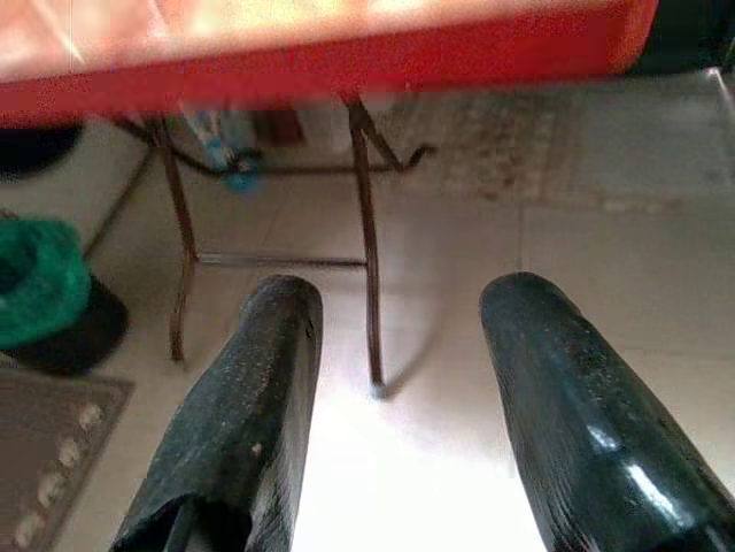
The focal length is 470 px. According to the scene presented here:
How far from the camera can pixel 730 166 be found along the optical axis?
3.040 feet

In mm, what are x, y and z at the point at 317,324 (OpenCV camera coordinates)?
(-10, 11, 94)

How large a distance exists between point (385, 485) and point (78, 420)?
1.976 ft

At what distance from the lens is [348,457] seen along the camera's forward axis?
76.5cm

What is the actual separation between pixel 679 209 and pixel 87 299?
1.173 meters

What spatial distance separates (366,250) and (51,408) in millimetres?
704

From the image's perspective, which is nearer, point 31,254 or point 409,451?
point 409,451

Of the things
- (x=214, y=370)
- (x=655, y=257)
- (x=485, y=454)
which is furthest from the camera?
(x=655, y=257)

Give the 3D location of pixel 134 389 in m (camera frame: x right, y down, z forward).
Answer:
(-0.460, 0.230, 0.906)

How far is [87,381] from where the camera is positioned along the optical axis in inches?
36.53

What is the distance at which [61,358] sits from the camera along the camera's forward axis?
912mm

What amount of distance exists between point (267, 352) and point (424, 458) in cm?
73.9

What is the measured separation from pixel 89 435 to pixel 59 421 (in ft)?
0.256

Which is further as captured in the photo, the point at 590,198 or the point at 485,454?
the point at 590,198

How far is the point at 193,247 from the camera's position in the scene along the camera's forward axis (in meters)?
0.890

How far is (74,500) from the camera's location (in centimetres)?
81.2

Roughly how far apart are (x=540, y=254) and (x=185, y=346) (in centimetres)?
72.8

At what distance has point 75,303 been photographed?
881mm

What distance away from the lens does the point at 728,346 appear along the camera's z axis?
759mm

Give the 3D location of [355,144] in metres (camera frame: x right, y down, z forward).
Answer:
(-0.020, -0.197, 0.712)

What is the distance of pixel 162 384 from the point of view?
900mm

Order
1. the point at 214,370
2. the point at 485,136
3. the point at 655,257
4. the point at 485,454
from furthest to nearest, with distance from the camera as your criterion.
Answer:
the point at 485,136 > the point at 655,257 > the point at 485,454 > the point at 214,370

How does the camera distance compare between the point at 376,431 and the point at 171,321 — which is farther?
the point at 171,321
